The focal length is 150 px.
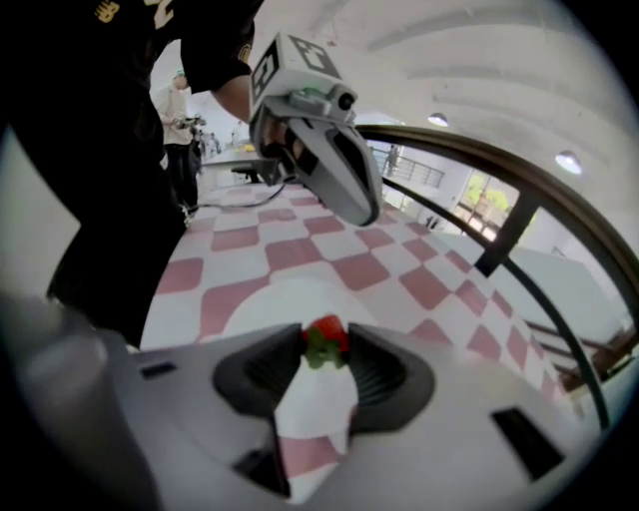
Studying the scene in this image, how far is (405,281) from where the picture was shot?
8.56 inches

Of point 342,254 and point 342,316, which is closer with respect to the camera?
point 342,316

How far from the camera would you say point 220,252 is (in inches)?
8.40

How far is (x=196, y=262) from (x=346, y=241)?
0.258 m

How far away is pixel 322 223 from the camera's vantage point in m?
0.324

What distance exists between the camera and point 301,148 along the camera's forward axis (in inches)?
4.31

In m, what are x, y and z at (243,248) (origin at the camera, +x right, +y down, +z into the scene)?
(-0.131, -0.008, 0.229)

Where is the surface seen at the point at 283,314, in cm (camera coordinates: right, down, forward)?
(-4.1, 6.4, 14.7)

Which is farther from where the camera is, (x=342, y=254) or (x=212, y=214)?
(x=212, y=214)

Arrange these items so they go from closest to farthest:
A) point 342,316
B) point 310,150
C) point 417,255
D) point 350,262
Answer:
point 310,150 < point 342,316 < point 350,262 < point 417,255

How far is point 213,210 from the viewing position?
1.029 feet

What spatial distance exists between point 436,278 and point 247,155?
1.554 m

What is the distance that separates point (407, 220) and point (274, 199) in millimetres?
394

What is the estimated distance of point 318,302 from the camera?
0.162 m

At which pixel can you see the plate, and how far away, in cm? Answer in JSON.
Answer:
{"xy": [255, 304], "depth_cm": 14.7}

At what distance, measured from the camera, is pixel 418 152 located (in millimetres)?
4843

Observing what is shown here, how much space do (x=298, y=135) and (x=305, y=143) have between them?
10 millimetres

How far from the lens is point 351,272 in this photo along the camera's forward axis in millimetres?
221

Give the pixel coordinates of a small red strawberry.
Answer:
[326,333]
